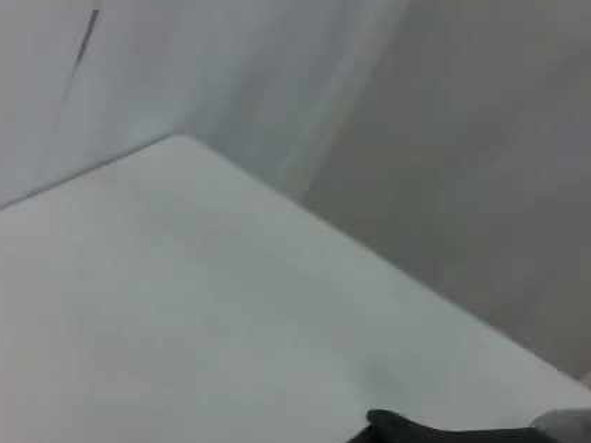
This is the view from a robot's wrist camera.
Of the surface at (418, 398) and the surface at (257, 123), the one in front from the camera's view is the surface at (418, 398).
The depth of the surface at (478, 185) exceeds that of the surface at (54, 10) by 97.0 cm.
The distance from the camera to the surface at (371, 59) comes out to 136.0 cm.
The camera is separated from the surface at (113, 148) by 67.9 cm.
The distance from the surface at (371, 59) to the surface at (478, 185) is 28.4 cm.
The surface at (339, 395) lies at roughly 59.4 cm from the camera.
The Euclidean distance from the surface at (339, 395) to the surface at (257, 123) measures 47.1 cm.
